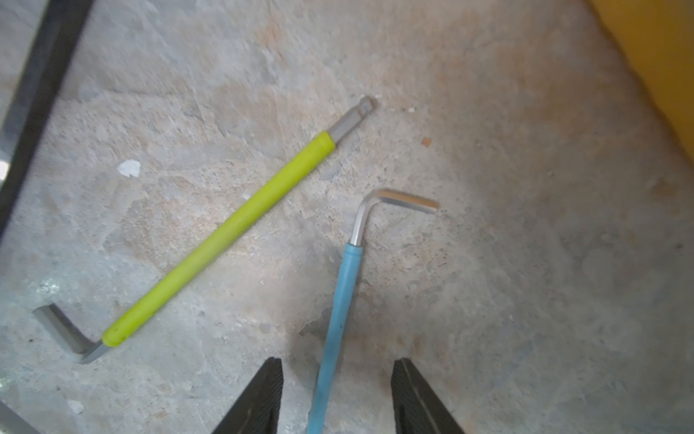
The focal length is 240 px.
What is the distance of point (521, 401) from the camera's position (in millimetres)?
105

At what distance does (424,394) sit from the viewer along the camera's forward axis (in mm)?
71

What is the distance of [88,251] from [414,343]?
0.483ft

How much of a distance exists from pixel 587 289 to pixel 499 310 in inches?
1.36

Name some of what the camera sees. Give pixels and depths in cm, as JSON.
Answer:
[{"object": "worktop", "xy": [525, 262], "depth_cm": 9.7}]

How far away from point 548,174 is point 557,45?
42 mm

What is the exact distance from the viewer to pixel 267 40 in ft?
0.299

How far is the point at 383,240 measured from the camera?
0.325 feet

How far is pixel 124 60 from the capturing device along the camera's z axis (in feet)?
0.311

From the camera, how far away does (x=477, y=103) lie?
90 millimetres

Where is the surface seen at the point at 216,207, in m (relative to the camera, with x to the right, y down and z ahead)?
(-0.051, -0.007, 0.101)

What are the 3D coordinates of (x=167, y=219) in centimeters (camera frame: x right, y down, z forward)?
(-7.2, -0.3, 10.3)

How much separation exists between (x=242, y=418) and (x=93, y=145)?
0.115 metres

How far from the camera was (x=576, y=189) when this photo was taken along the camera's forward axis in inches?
3.62

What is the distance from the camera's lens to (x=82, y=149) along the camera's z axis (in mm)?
101
